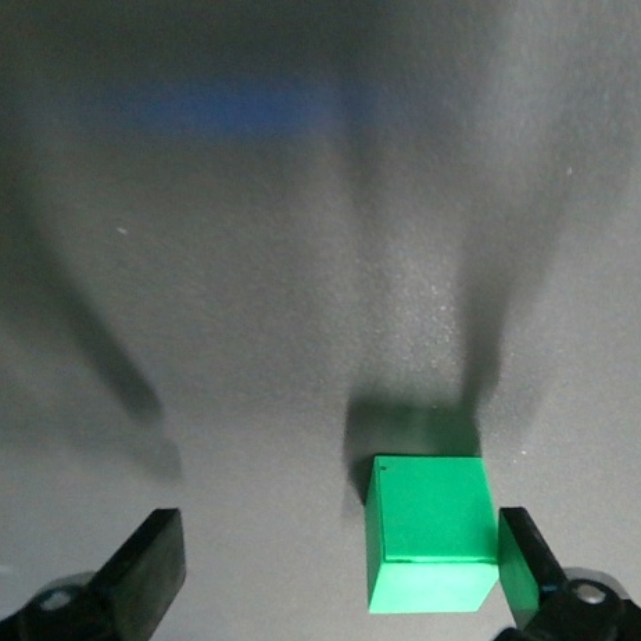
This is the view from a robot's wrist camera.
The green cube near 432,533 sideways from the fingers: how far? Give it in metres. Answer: right 0.026 metres
